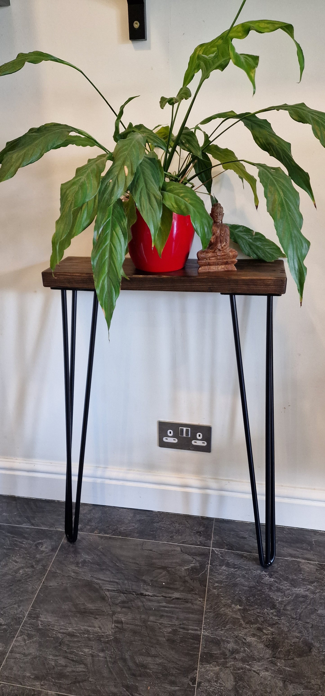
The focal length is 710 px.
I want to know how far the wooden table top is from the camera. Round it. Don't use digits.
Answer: one hundred seventy-eight centimetres
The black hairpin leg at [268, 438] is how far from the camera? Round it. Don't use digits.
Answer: one hundred ninety-six centimetres
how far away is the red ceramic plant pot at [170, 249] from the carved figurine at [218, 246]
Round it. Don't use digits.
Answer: twelve centimetres
